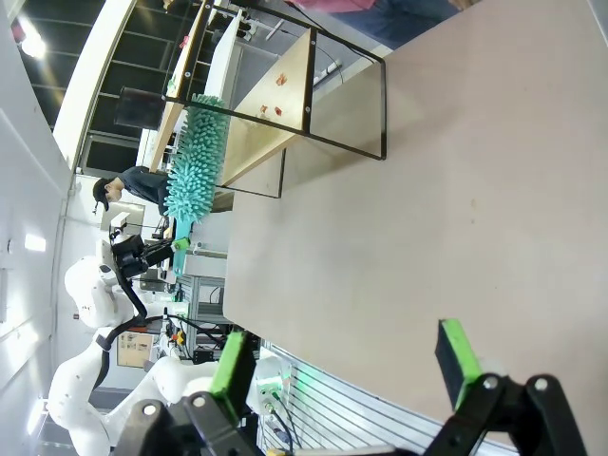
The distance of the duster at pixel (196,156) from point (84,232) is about five thousand thirty-three millimetres.
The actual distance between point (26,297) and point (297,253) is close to four thousand one hundred twelve millimetres.
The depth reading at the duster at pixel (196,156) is six hundred ninety-six millimetres.
